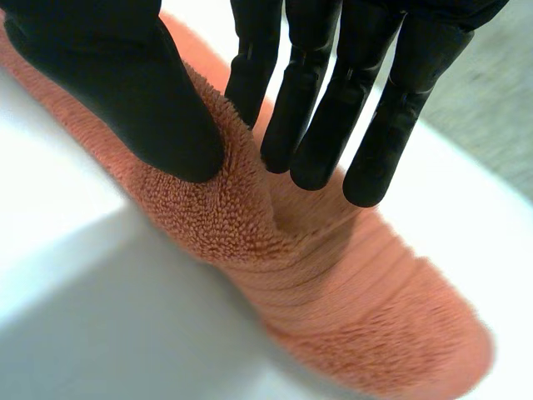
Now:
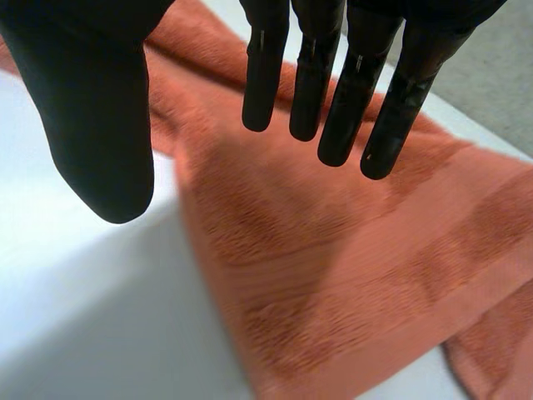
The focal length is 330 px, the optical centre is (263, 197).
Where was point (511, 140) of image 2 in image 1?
[436, 127]
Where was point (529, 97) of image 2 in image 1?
[450, 83]
